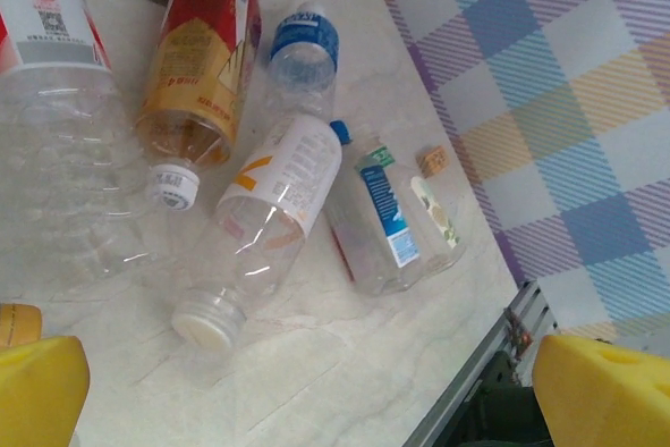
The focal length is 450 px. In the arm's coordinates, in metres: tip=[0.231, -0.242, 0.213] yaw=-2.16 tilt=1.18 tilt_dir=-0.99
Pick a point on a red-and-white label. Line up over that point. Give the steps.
Red-and-white label: pixel (16, 25)
Going straight down, the gripper lands at: (35, 425)
Offset right in the image ≈ -0.076 m
Offset up in the image ≈ 0.164 m
Image right, in the arm's axes = (cos(yaw), sin(yaw)) = (cos(-2.16), sin(-2.16)) = (-0.556, -0.831)
Image up, in the arm's axes = (-sin(yaw), cos(yaw)) = (0.831, -0.556)
Move = offset right × image right + offset up × image up = -0.076 × (-0.556, -0.831) + 0.164 × (0.831, -0.556) = (0.179, -0.028) m
Target = tip + move = (0.231, -0.242) + (0.179, -0.028) = (0.410, -0.270) m
Length of the move = √(0.179² + (-0.028)²) = 0.181 m
Lined up already (within 0.02 m)? 0.181 ≥ 0.02, so no
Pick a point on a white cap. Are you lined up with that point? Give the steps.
White cap: pixel (175, 184)
Going straight down, the gripper lands at: (35, 425)
Offset right in the image ≈ 0.027 m
Offset up in the image ≈ 0.127 m
Image right, in the arm's axes = (cos(yaw), sin(yaw)) = (cos(-2.16), sin(-2.16)) = (-0.556, -0.831)
Image up, in the arm's axes = (-sin(yaw), cos(yaw)) = (0.831, -0.556)
Move = offset right × image right + offset up × image up = 0.027 × (-0.556, -0.831) + 0.127 × (0.831, -0.556) = (0.091, -0.093) m
Target = tip + move = (0.231, -0.242) + (0.091, -0.093) = (0.322, -0.335) m
Length of the move = √(0.091² + (-0.093)²) = 0.130 m
Lined up (within 0.02 m)? 0.130 ≥ 0.02, so no
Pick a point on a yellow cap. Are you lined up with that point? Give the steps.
Yellow cap: pixel (19, 320)
Going straight down, the gripper lands at: (35, 425)
Offset right in the image ≈ -0.028 m
Offset up in the image ≈ 0.035 m
Image right, in the arm's axes = (cos(yaw), sin(yaw)) = (cos(-2.16), sin(-2.16)) = (-0.556, -0.831)
Image up, in the arm's axes = (-sin(yaw), cos(yaw)) = (0.831, -0.556)
Move = offset right × image right + offset up × image up = -0.028 × (-0.556, -0.831) + 0.035 × (0.831, -0.556) = (0.045, 0.004) m
Target = tip + move = (0.231, -0.242) + (0.045, 0.004) = (0.276, -0.238) m
Length of the move = √(0.045² + 0.004²) = 0.045 m
Lined up (within 0.02 m)? 0.045 ≥ 0.02, so no
